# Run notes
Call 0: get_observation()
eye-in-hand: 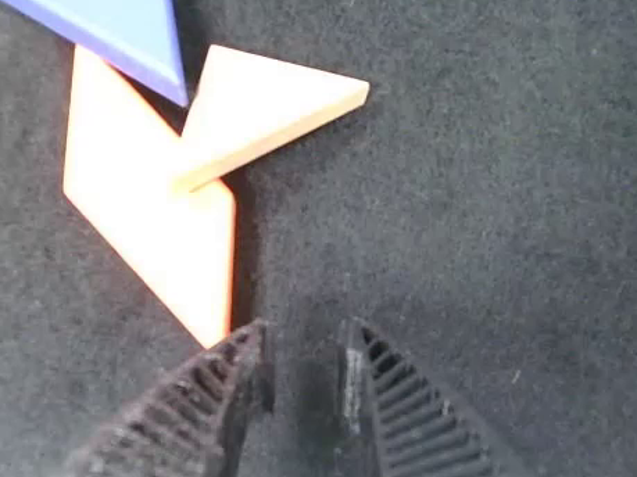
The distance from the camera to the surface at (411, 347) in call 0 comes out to 13.5 cm.
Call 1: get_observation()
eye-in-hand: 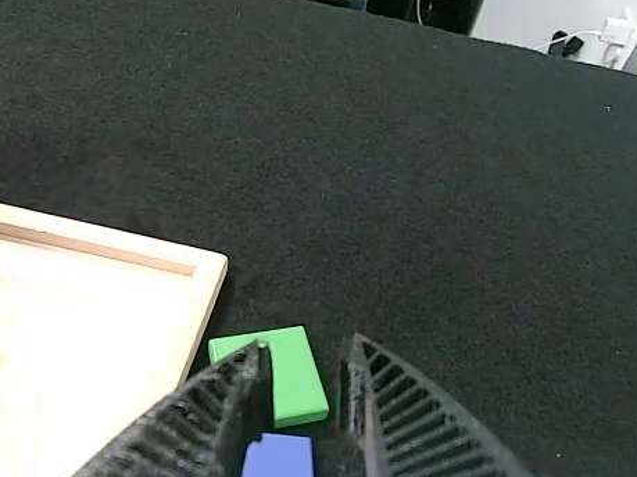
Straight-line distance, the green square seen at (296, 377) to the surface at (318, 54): 21.6 cm.
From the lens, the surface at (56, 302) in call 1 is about 22.9 cm away.
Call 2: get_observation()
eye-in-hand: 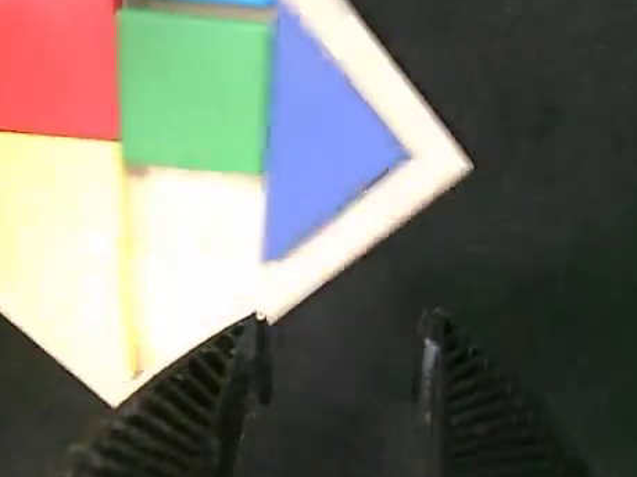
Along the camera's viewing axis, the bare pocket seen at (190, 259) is 17.0 cm out.
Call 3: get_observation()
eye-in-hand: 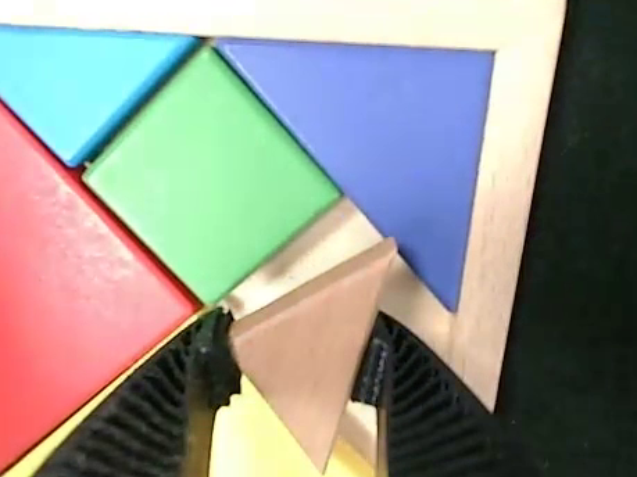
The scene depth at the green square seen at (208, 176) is 11.9 cm.
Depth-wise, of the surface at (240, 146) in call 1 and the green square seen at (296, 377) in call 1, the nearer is the green square seen at (296, 377) in call 1.
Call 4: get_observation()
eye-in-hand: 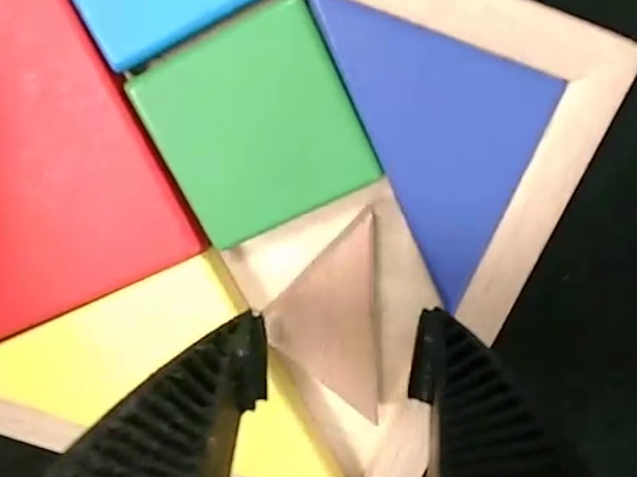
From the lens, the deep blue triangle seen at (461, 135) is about 11.7 cm away.
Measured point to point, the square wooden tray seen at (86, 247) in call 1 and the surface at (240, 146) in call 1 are 9.3 cm apart.
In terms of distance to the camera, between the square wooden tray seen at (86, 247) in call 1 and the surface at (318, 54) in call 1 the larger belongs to the surface at (318, 54) in call 1.
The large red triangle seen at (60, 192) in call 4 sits 12.2 cm from the camera.
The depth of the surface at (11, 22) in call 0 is 14.0 cm.
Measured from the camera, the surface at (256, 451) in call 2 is 19.6 cm away.
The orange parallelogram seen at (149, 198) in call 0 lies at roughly 12.9 cm from the camera.
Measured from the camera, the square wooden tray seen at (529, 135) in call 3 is 11.4 cm away.
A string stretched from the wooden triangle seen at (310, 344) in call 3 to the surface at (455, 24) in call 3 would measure 6.1 cm.
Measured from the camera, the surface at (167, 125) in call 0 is 13.1 cm away.
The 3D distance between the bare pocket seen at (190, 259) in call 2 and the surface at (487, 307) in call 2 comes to 8.4 cm.
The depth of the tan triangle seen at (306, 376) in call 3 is 11.6 cm.
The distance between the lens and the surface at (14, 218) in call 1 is 24.4 cm.
